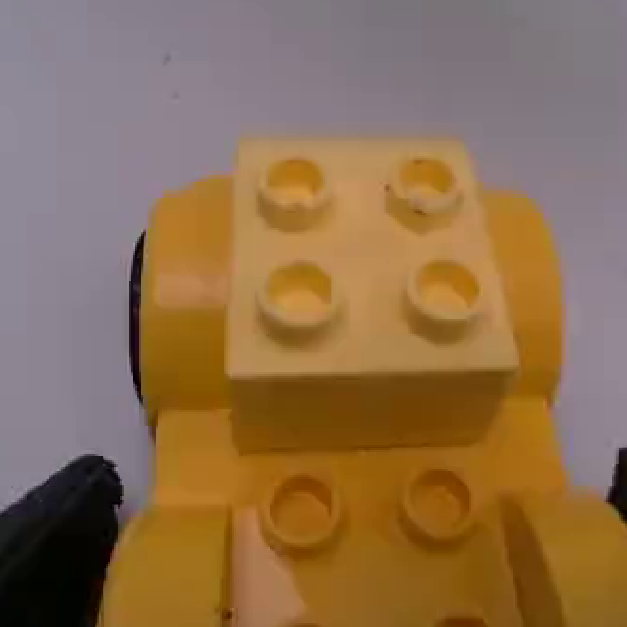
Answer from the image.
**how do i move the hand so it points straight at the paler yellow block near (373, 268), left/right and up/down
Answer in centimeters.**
0.0 to the right, 2.9 up

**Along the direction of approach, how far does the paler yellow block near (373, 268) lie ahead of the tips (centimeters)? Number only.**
0.7

